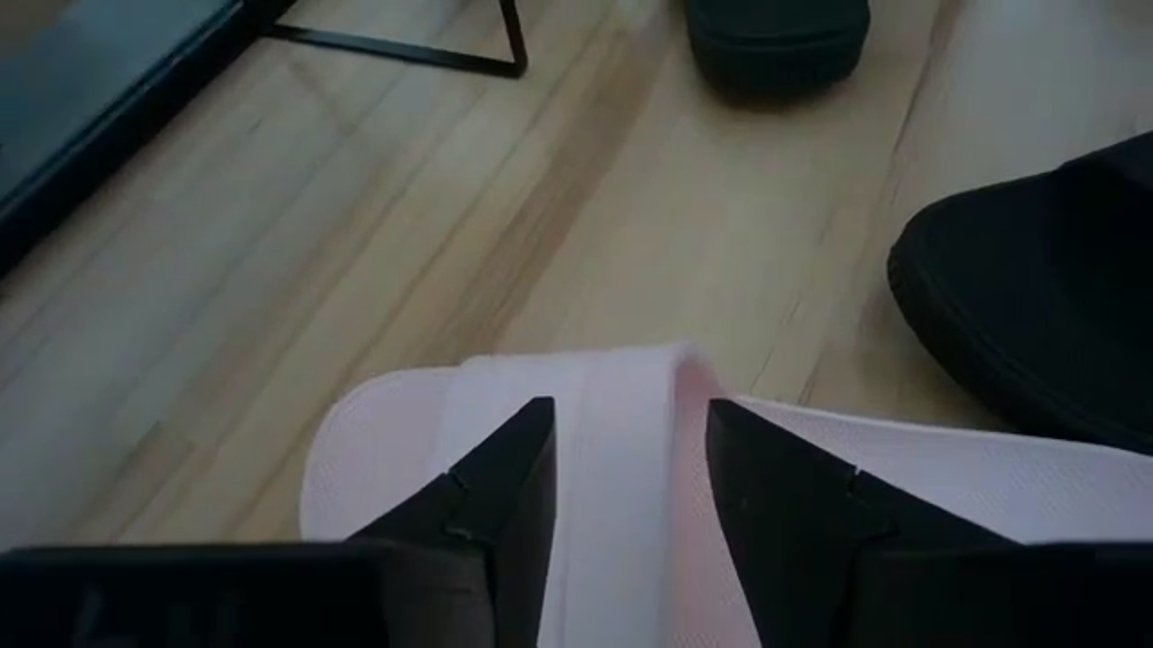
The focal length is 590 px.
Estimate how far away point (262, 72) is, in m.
0.357
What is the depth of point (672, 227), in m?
0.244
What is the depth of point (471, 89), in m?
0.314
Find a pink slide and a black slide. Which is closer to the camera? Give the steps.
Pink slide: at (642, 591), depth ≈ 12.3 cm
Black slide: at (775, 45), depth ≈ 25.2 cm
Comparison: 12.3 < 25.2
Answer: pink slide
